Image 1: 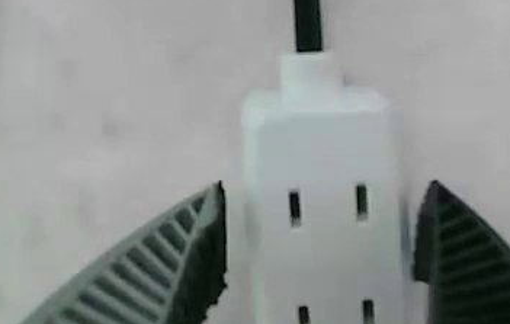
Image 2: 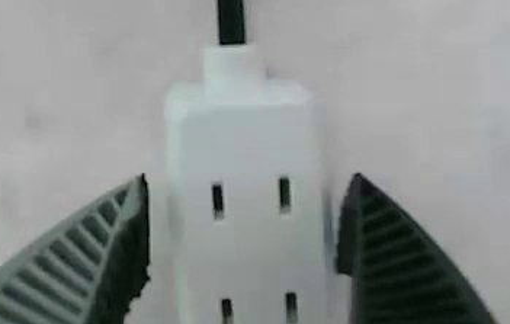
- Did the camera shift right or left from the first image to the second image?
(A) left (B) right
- B
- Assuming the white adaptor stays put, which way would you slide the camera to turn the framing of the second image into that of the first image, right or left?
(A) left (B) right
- A
